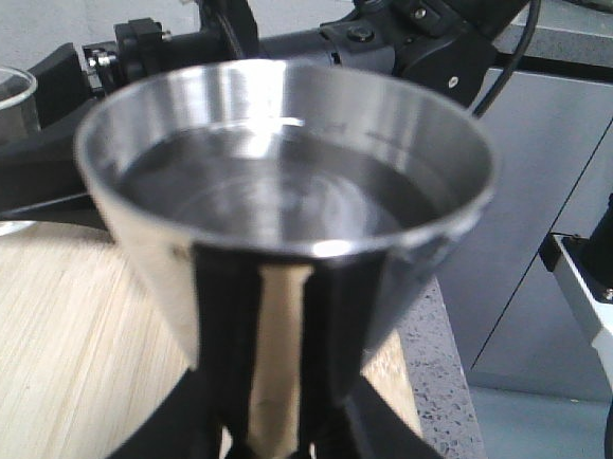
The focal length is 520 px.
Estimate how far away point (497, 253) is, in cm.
92.7
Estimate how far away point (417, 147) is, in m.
0.093
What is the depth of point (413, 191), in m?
0.093
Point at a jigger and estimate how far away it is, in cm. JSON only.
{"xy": [285, 200], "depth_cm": 10.2}
